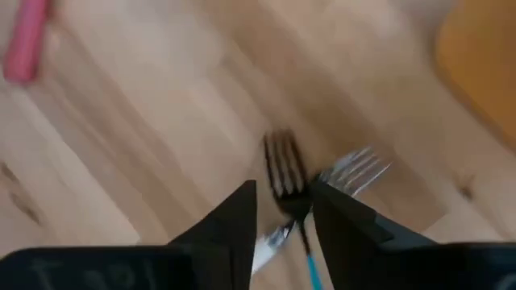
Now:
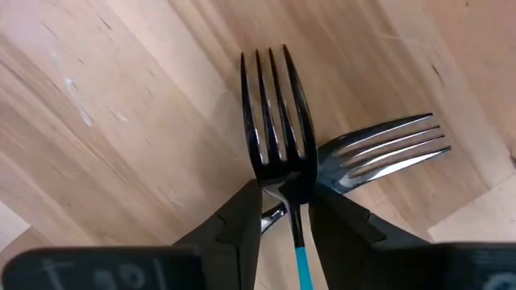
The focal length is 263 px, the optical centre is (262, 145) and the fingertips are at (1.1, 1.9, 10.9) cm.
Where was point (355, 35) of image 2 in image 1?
[333, 115]
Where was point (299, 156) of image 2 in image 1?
[299, 192]
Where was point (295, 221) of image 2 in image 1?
[304, 232]
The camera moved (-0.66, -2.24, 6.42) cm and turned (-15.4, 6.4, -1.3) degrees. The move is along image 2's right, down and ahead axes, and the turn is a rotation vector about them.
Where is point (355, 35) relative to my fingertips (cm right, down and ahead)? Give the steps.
In image 1: (333, 115)
Lens distortion: small
Corrected for the turn = (333, 115) rotated by (15.4, -6.4, 1.3) degrees = (307, 42)
Disparity in x = 307 - 355 = -48 px
Pixels from centre = 307 - 262 = 45 px
Depth = (focal length · move right - pixels from centre · move ahead) / disparity = (263 · (-0.66) - 45 · 6.42) / (-48) = (-173.58 - 288.9) / (-48) = -462.48 / (-48) = 9.6 cm
Right of the camera = (x - centre x) · depth / focal length = (355 - 262) · 9.6 / 263 = 3.4 cm
Down from the camera = (y - centre y) · depth / focal length = (35 - 145) · 9.6 / 263 = -4.0 cm
Offset = (right, down, depth) - fingertips = (3.4, -4.0, 9.6) - (1.1, 1.9, 10.9) = (2.3, -5.9, -1.3) cm
Between the fingers? no
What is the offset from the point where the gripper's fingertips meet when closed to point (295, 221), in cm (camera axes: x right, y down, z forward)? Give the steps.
In image 1: (304, 232)
Lens distortion: small
Corrected for the turn = (304, 232) rotated by (15.4, -6.4, 1.3) degrees = (272, 158)
Disparity in y = 158 - 221 = -63 px
Pixels from centre = 158 - 145 = 13 px
Depth = (focal length · move down - pixels from centre · move ahead) / disparity = (263 · (-2.24) - 13 · 6.42) / (-63) = (-589.12 - 83.46) / (-63) = -672.58 / (-63) = 10.7 cm
Right of the camera = (x - centre x) · depth / focal length = (295 - 262) · 10.7 / 263 = 1.3 cm
Down from the camera = (y - centre y) · depth / focal length = (221 - 145) · 10.7 / 263 = 3.1 cm
Offset = (right, down, depth) - fingertips = (1.3, 3.1, 10.7) - (1.1, 1.9, 10.9) = (0.2, 1.2, -0.2) cm
Between the fingers? maybe
